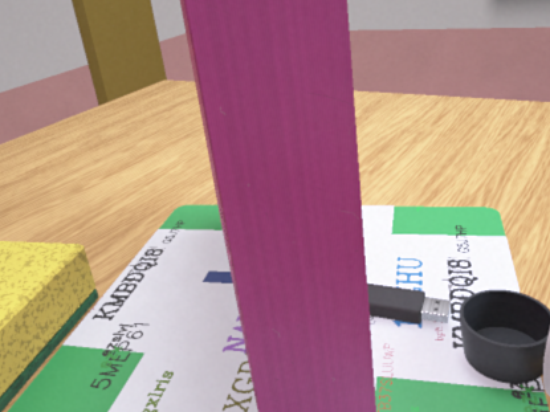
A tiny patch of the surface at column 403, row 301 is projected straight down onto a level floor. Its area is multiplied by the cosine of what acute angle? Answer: 2°
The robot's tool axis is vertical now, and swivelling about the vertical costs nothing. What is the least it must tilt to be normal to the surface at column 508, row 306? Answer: 85°
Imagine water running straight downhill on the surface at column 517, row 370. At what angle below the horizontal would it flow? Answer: 84°
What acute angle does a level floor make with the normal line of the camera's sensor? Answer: 27°
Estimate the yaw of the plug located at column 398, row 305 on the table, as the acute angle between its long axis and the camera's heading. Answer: 64°
